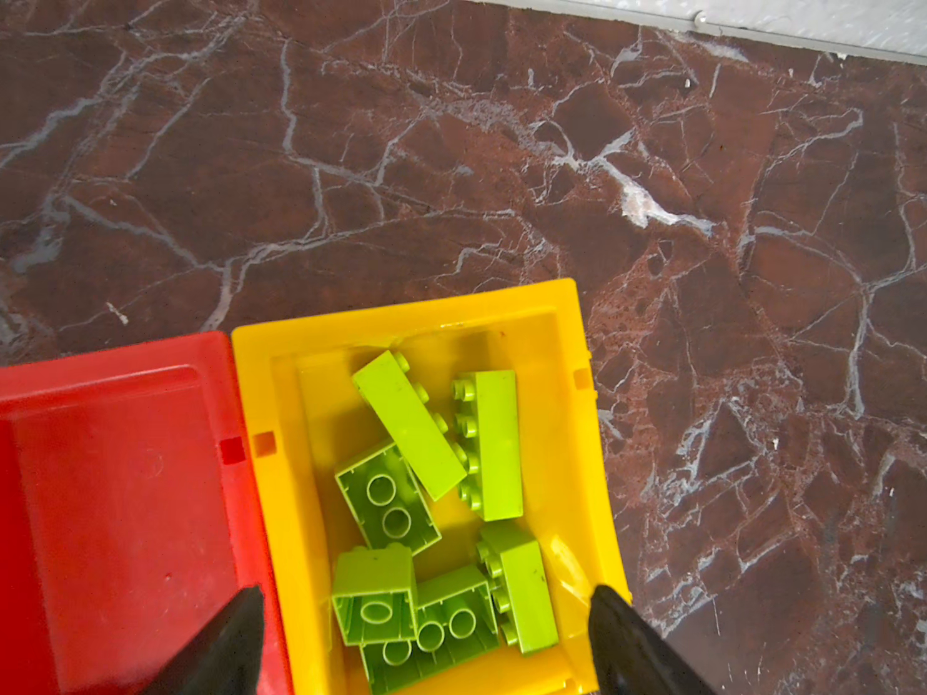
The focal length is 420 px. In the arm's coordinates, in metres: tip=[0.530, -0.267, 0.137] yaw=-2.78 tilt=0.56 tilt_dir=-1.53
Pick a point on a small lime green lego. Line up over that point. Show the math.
Small lime green lego: at (396, 399)
Where the gripper would land: (378, 507)
Offset right in the image ≈ 0.007 m
Offset up in the image ≈ 0.046 m
Image right, in the arm's axes = (cos(yaw), sin(yaw)) = (cos(-2.78), sin(-2.78)) = (-0.935, -0.354)
Image up, in the arm's axes = (-sin(yaw), cos(yaw)) = (0.354, -0.935)
Move = offset right × image right + offset up × image up = 0.007 × (-0.935, -0.354) + 0.046 × (0.354, -0.935) = (0.010, -0.045) m
Goal = tip + move = (0.530, -0.267) + (0.010, -0.045) = (0.540, -0.312) m
Length of the move = √(0.010² + (-0.045)²) = 0.046 m
Lined up already (within 0.02 m)? 0.046 ≥ 0.02, so no
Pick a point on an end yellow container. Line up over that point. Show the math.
End yellow container: at (542, 318)
Where the gripper would land: (378, 507)
Offset right in the image ≈ 0.055 m
Offset up in the image ≈ 0.073 m
Image right, in the arm's axes = (cos(yaw), sin(yaw)) = (cos(-2.78), sin(-2.78)) = (-0.935, -0.354)
Image up, in the arm's axes = (-sin(yaw), cos(yaw)) = (0.354, -0.935)
Move = offset right × image right + offset up × image up = 0.055 × (-0.935, -0.354) + 0.073 × (0.354, -0.935) = (-0.026, -0.088) m
Goal = tip + move = (0.530, -0.267) + (-0.026, -0.088) = (0.504, -0.355) m
Length of the move = √((-0.026)² + (-0.088)²) = 0.092 m
Lined up already (within 0.02 m)? 0.092 ≥ 0.02, so no
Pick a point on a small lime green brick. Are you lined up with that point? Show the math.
Small lime green brick: at (509, 550)
Where the gripper would land: (378, 507)
Offset right in the image ≈ 0.059 m
Offset up in the image ≈ -0.019 m
Image right, in the arm's axes = (cos(yaw), sin(yaw)) = (cos(-2.78), sin(-2.78)) = (-0.935, -0.354)
Image up, in the arm's axes = (-sin(yaw), cos(yaw)) = (0.354, -0.935)
Move = offset right × image right + offset up × image up = 0.059 × (-0.935, -0.354) + (-0.019) × (0.354, -0.935) = (-0.062, -0.003) m
Goal = tip + move = (0.530, -0.267) + (-0.062, -0.003) = (0.468, -0.270) m
Length of the move = √((-0.062)² + (-0.003)²) = 0.062 m
Lined up (within 0.02 m)? 0.062 ≥ 0.02, so no
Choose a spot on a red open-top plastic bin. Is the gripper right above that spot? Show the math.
Red open-top plastic bin: at (47, 532)
Where the gripper would land: (378, 507)
Offset right in the image ≈ -0.142 m
Offset up in the image ≈ -0.008 m
Image right, in the arm's axes = (cos(yaw), sin(yaw)) = (cos(-2.78), sin(-2.78)) = (-0.935, -0.354)
Image up, in the arm's axes = (-sin(yaw), cos(yaw)) = (0.354, -0.935)
Move = offset right × image right + offset up × image up = -0.142 × (-0.935, -0.354) + (-0.008) × (0.354, -0.935) = (0.130, 0.058) m
Goal = tip + move = (0.530, -0.267) + (0.130, 0.058) = (0.660, -0.209) m
Length of the move = √(0.130² + 0.058²) = 0.142 m
Lined up (within 0.02 m)? 0.142 ≥ 0.02, so no
